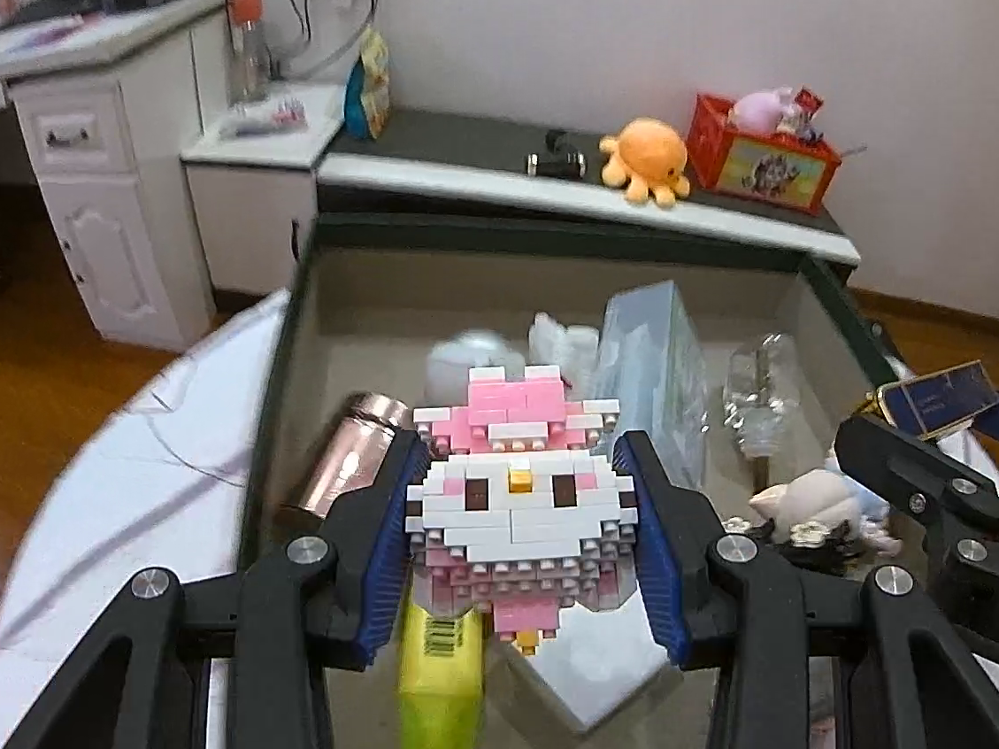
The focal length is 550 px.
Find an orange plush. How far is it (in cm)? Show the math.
Location: (649, 151)
Edge pixels: (604, 166), (686, 161)
Size in the image = sqrt((686 - 604)^2 + (166 - 161)^2) = 82 px
Real size: about 16.4 cm
Distance from the camera = focal length * real size / size in the image = 550 * 16.4 / 82 = 110.0 cm
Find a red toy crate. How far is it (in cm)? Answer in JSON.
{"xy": [781, 171], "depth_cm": 109.3}
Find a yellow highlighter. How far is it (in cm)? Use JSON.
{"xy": [441, 651], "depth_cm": 14.6}
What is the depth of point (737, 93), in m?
1.192
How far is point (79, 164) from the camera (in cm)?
73.6
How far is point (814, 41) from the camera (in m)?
1.080
